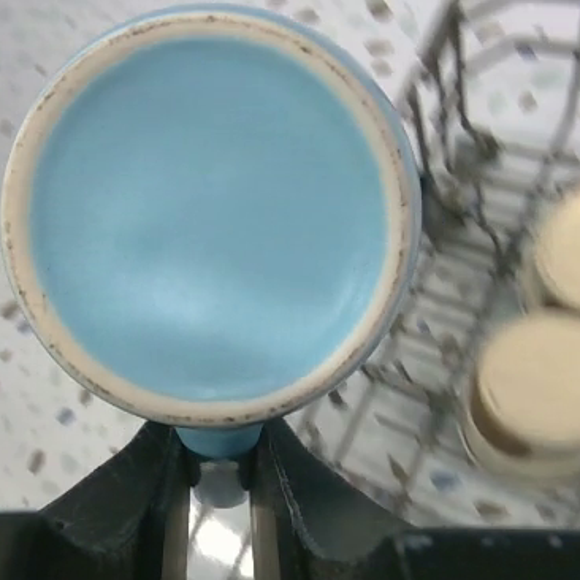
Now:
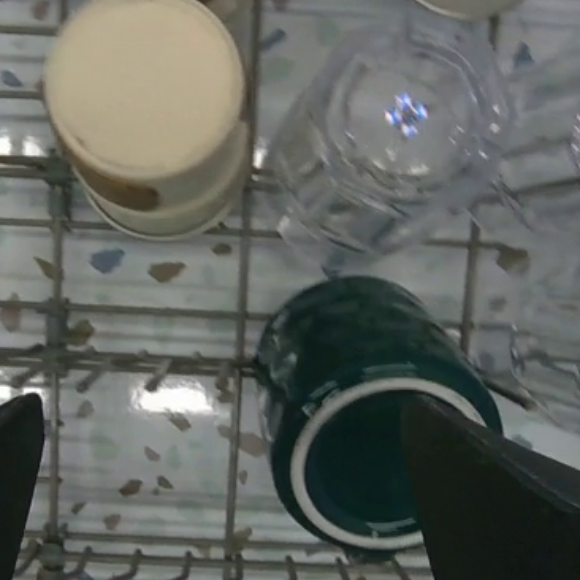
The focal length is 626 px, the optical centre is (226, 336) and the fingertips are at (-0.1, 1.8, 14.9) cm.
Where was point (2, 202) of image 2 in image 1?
[390, 407]
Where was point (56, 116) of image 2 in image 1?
[480, 373]
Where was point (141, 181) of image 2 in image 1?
[523, 436]
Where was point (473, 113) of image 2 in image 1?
out of view
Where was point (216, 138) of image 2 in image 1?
out of view
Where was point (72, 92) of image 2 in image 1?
[497, 363]
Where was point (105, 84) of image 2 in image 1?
[523, 366]
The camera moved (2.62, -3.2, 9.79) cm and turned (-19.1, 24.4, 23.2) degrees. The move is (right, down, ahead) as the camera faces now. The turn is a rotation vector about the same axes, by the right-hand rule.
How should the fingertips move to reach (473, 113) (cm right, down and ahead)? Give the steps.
In image 1: out of view, so can't triangulate
Depth by eye ~ 19.9 cm
Right of the camera = (x - centre x) * depth / focal length = (473 - 226) * 19.9 / 626 = 7.9 cm
Down from the camera = (y - centre y) * depth / focal length = (113 - 336) * 19.9 / 626 = -7.1 cm
From the fingertips = (right, down, depth) - fingertips = (7.9, -7.1, 19.9) - (-0.1, 1.8, 14.9) = (8.0, -8.9, 5.0) cm
Between the fingers? no
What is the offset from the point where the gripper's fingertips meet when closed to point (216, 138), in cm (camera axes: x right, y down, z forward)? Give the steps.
In image 1: out of view, so can't triangulate
Depth by eye ~ 20.0 cm
Right of the camera = (x - centre x) * depth / focal length = (216 - 226) * 20.0 / 626 = -0.3 cm
Down from the camera = (y - centre y) * depth / focal length = (138 - 336) * 20.0 / 626 = -6.3 cm
From the fingertips = (right, down, depth) - fingertips = (-0.3, -6.3, 20.0) - (-0.1, 1.8, 14.9) = (-0.2, -8.1, 5.1) cm
Between the fingers? no
